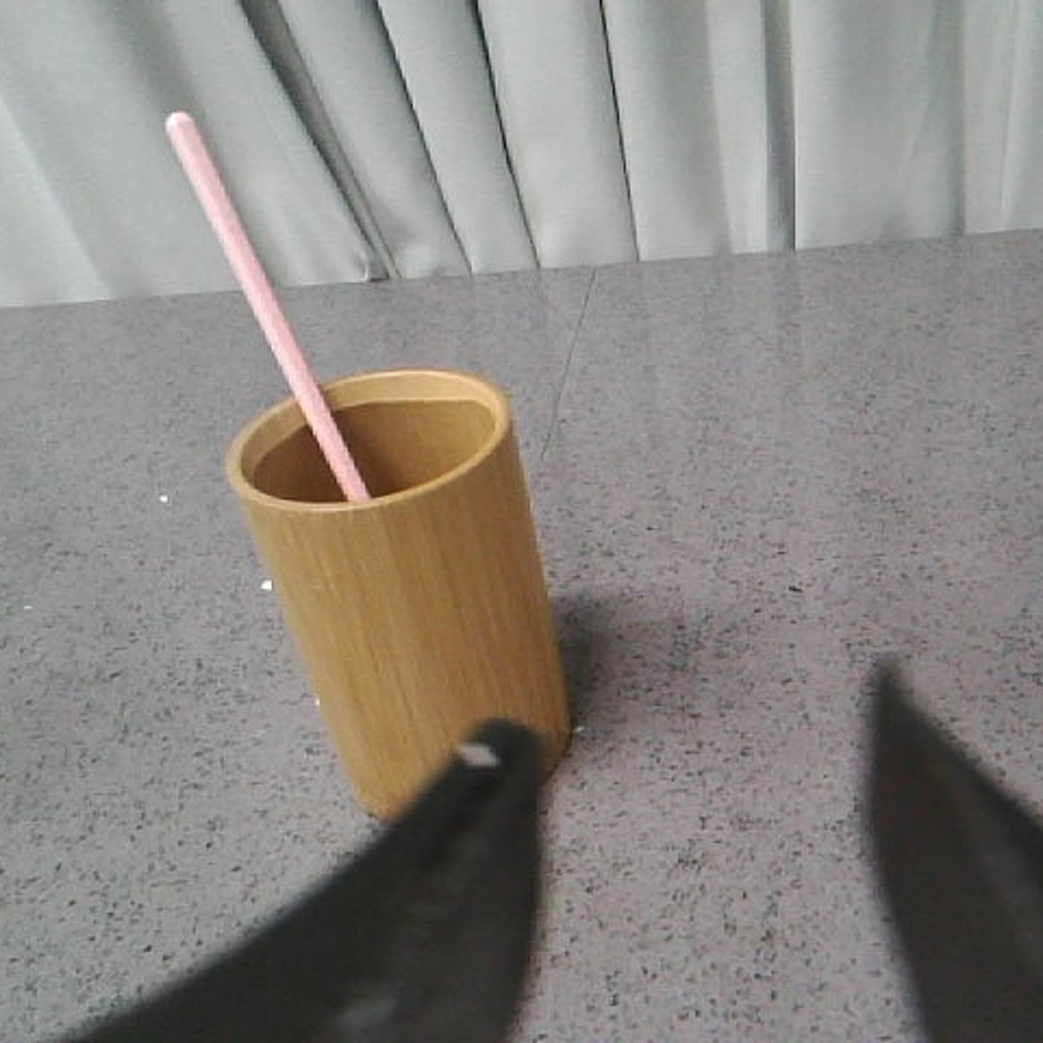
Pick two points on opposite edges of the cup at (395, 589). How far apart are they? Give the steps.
True size ≈ 7.6 cm
Opposite edges: (284, 621), (537, 549)
Apparent size = sqrt((537 - 284)^2 + (621 - 549)^2) = 263 px
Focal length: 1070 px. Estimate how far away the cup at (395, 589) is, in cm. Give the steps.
Distance = focal length * true size / apparent size = 1070 * 7.6 / 263 = 30.9 cm
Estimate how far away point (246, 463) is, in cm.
31.2
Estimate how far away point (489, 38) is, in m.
0.671
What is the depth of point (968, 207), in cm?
72.2
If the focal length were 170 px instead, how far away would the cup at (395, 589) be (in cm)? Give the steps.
Distance = focal length * true size / apparent size = 170 * 7.6 / 263 = 4.9 cm
